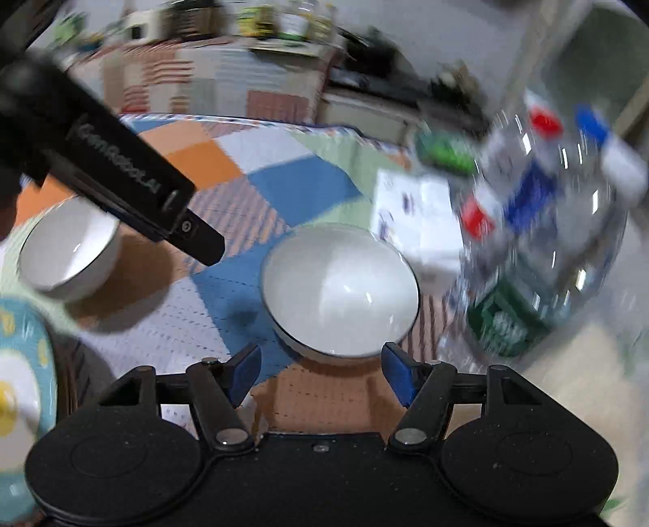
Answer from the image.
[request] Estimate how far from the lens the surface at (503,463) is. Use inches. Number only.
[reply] 1.7
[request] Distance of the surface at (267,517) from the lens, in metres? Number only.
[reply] 0.037
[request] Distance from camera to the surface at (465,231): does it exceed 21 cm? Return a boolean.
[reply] True
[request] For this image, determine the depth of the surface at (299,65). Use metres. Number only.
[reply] 0.944
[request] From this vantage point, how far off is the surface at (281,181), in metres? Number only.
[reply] 0.382
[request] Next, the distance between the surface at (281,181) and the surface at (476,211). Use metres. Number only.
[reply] 0.244
